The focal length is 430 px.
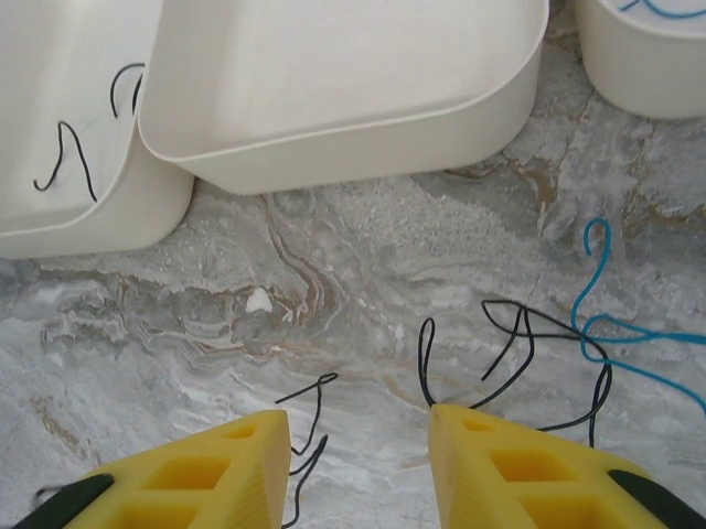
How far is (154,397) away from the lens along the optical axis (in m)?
0.313

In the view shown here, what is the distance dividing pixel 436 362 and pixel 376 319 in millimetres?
45

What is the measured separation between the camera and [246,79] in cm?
36.1

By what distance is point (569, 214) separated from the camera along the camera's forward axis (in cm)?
24.3

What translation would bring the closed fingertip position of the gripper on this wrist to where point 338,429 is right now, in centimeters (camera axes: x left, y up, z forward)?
(1.1, -6.3, 16.4)

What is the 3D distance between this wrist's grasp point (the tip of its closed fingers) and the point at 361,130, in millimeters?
164

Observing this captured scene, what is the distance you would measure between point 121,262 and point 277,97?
7.52 inches

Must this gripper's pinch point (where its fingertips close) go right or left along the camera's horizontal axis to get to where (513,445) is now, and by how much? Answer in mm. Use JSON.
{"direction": "right", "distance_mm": 26}

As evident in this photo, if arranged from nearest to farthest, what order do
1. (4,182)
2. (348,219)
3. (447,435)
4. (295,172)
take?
(447,435), (295,172), (348,219), (4,182)

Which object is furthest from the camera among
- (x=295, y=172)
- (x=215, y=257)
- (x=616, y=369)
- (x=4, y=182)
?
(x=4, y=182)

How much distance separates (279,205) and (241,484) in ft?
0.890

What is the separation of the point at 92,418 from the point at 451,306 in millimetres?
286

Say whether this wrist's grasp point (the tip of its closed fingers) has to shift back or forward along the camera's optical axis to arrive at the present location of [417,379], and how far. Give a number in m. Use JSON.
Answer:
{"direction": "forward", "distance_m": 0.155}

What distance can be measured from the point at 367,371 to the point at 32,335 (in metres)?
0.319

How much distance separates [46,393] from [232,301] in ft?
0.625

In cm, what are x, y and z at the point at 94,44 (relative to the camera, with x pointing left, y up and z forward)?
(28.7, 24.4, 47.1)

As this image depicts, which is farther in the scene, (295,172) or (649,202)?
(295,172)

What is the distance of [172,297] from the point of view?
0.333m

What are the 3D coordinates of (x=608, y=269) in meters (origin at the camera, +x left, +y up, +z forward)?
(-0.135, -0.002, 0.228)

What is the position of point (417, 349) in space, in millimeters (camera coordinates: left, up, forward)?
(-37, -50, 253)

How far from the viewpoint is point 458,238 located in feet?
0.862

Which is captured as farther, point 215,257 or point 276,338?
point 215,257

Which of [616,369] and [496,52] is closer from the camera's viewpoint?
[616,369]

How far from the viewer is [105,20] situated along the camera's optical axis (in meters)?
0.476

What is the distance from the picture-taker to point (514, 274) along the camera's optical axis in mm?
245

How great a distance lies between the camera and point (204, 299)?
1.054 feet

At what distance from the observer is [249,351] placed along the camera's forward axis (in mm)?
294
